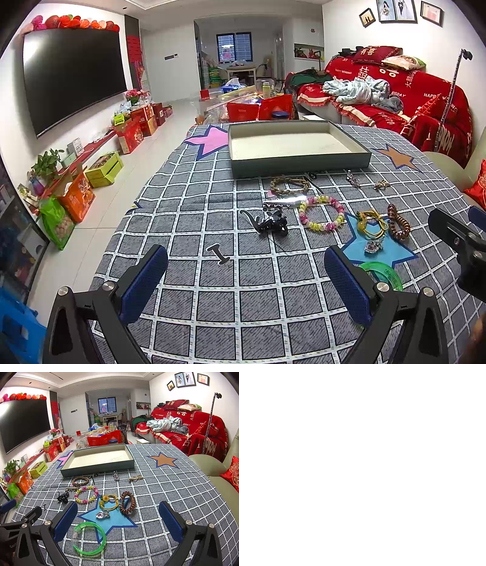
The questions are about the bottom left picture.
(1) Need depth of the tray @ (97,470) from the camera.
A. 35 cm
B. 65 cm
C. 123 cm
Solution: A.
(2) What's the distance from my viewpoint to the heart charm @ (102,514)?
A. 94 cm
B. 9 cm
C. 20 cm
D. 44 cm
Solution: C.
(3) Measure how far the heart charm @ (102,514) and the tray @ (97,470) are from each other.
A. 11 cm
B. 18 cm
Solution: B.
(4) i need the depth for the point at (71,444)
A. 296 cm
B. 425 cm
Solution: A.
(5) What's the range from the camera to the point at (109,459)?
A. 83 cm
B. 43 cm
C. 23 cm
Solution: B.
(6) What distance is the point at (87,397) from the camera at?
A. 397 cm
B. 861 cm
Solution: A.
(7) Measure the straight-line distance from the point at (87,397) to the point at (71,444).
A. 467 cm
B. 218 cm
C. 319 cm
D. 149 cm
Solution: C.
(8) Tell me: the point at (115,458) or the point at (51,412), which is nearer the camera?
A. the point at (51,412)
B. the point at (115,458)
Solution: B.
